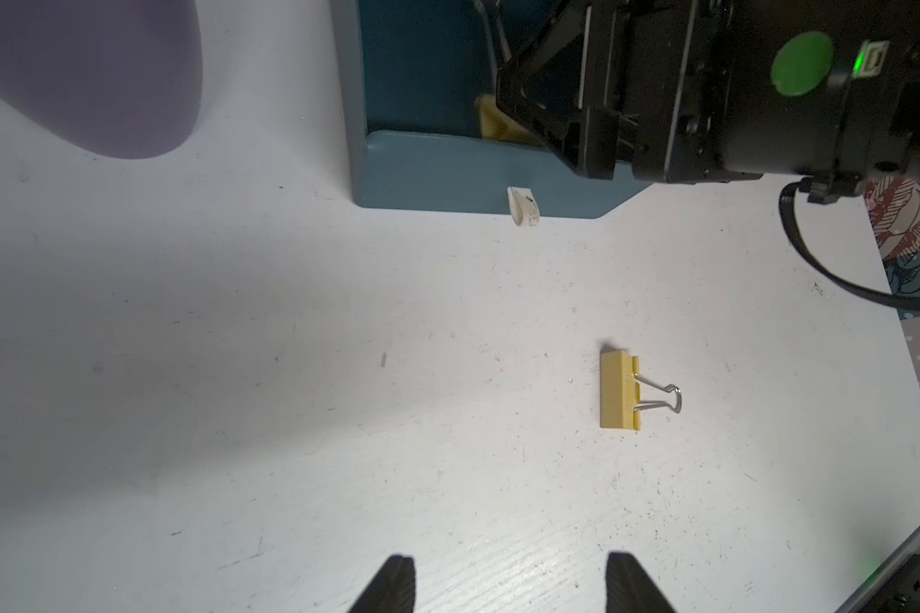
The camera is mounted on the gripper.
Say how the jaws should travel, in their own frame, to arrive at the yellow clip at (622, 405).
right by 75 mm; down by 67 mm; forward by 160 mm
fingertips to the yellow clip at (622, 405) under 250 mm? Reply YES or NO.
YES
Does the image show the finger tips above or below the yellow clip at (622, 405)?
below
